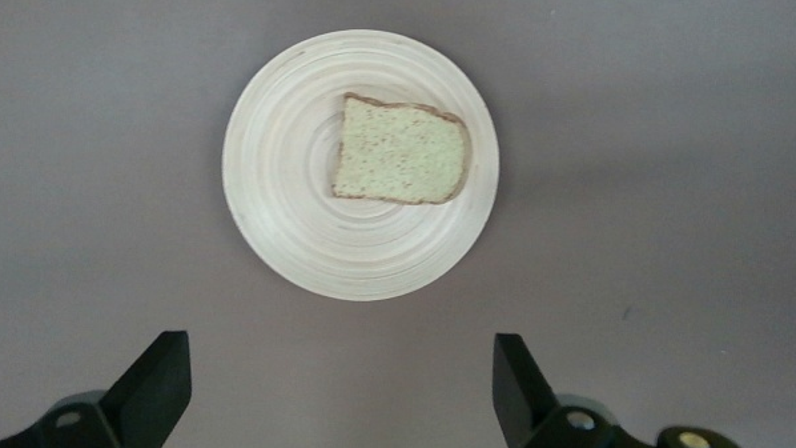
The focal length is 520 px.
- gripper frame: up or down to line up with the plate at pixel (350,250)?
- down
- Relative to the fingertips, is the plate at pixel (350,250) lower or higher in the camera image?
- higher
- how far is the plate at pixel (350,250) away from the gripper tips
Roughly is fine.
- about 0.44 meters
